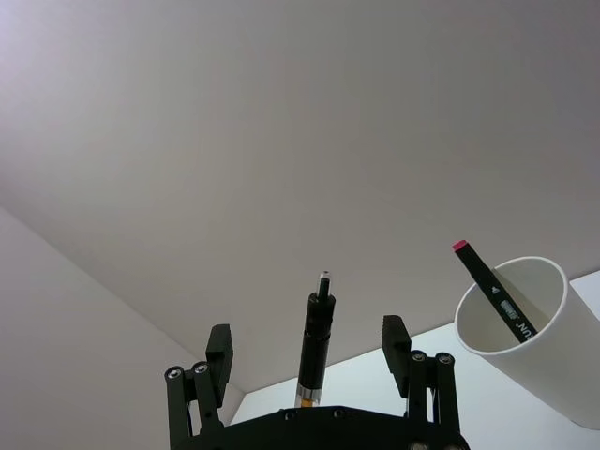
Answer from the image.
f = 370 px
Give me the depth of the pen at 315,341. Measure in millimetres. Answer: Roughly 165 millimetres.
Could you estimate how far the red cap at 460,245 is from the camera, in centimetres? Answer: Depth: 30.7 centimetres.
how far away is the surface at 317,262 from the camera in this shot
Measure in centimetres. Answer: It's 51.2 centimetres away.
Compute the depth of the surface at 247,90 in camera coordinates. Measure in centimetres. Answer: It's about 38.7 centimetres away.
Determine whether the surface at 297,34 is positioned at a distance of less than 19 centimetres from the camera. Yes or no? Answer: No.
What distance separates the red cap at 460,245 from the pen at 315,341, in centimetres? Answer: The distance is about 19.4 centimetres.
